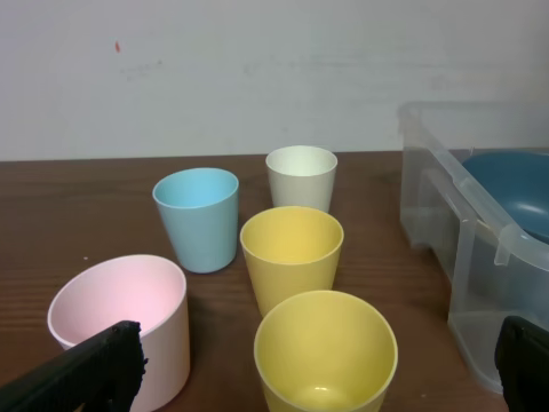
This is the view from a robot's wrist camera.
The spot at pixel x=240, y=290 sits 34.8 cm from the camera.
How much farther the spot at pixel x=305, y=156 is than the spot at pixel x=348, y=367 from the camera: 17.5 cm.
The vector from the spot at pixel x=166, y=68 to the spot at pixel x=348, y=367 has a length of 46.9 cm.
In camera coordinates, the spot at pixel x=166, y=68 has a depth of 53.8 cm.
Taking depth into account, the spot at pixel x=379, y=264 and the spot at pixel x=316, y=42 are 32.8 cm apart.
